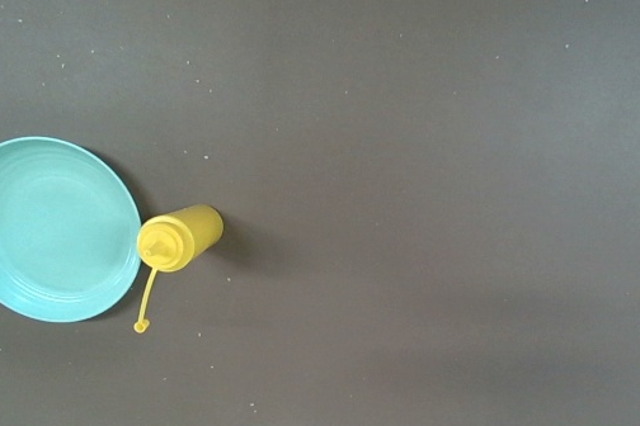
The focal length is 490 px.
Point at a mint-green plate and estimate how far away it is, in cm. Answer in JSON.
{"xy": [46, 219], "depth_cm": 53.3}
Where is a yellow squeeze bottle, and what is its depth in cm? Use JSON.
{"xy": [173, 238], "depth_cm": 39.5}
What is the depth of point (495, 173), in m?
0.532
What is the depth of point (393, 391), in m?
0.595
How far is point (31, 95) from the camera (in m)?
0.507
